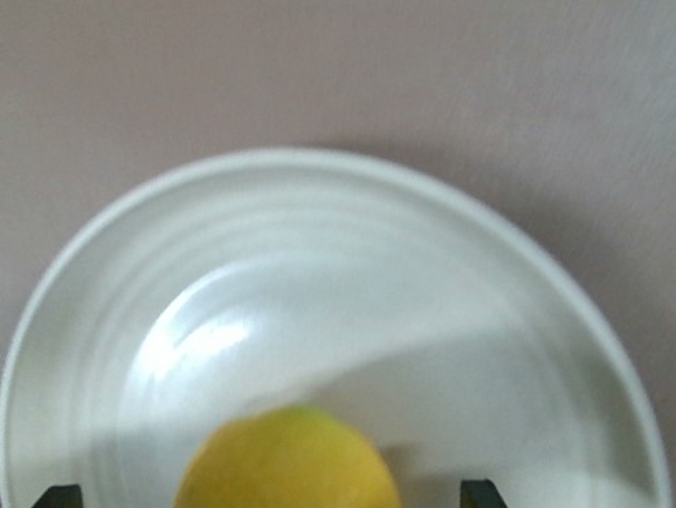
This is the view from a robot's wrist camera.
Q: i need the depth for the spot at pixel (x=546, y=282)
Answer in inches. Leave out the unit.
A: 6.7
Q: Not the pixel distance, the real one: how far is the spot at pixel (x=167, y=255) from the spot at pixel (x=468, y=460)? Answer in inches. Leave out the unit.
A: 4.3
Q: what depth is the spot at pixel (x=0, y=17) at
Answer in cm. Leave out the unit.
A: 21.9
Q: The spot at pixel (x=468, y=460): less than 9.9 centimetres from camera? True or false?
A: false
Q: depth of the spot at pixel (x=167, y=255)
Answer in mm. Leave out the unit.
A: 199
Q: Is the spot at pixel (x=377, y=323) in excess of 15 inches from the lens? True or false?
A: false
